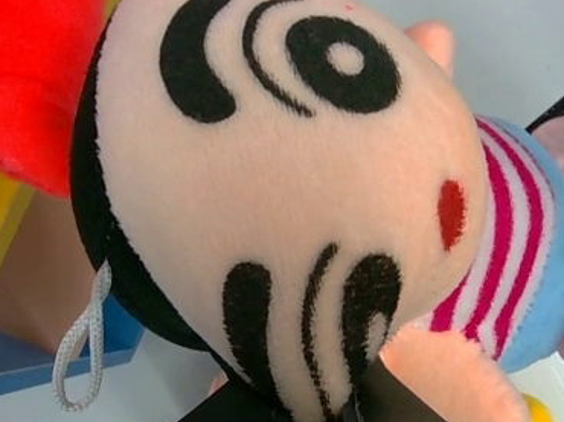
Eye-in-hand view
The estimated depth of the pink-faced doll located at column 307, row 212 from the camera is 9.0 cm.
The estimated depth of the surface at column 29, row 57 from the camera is 19.1 cm.
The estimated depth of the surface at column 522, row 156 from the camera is 16.6 cm.
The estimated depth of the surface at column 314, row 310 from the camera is 9.1 cm.
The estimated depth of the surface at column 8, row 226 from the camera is 22.2 cm.
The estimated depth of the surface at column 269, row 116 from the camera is 9.3 cm.
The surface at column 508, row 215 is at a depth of 15.4 cm.
